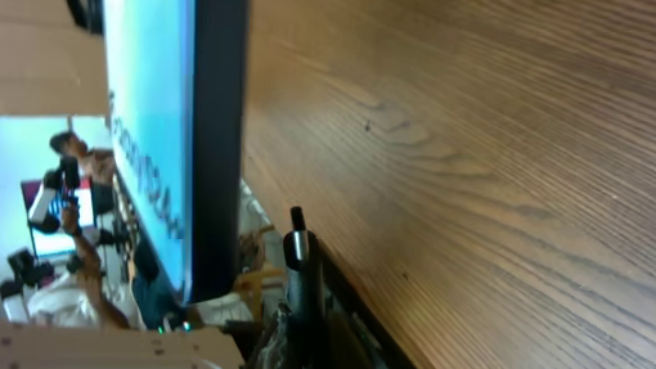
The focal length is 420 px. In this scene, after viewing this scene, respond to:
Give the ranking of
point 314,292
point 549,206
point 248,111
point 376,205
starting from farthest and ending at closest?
1. point 248,111
2. point 376,205
3. point 549,206
4. point 314,292

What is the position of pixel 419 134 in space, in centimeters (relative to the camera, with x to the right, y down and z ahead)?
(7.7, -4.2, 35.3)

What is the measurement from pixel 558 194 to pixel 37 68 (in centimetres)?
77.4

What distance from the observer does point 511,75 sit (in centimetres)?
27.5

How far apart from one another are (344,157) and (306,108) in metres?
0.098

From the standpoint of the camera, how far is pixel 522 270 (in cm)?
28.4

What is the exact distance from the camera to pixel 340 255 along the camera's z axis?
481 mm

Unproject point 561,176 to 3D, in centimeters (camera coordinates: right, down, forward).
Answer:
(14.2, -0.5, 25.5)

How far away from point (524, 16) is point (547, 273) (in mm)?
165

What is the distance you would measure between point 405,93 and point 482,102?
0.081 meters

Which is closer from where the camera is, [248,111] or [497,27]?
[497,27]

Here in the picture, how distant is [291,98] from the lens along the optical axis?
1.789 ft

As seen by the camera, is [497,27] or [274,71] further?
[274,71]

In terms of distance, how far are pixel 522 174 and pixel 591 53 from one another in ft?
0.267

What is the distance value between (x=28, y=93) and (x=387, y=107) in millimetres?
629

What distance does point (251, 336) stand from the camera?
0.348m

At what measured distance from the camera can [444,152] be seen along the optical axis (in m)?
0.333

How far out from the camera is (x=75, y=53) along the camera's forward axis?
693mm

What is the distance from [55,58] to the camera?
683mm

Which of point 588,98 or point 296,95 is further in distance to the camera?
point 296,95

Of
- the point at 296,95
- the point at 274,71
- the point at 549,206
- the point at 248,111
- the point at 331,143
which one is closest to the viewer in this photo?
the point at 549,206

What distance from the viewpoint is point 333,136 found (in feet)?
1.537

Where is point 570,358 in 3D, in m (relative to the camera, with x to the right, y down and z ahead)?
(0.151, 0.108, 0.262)
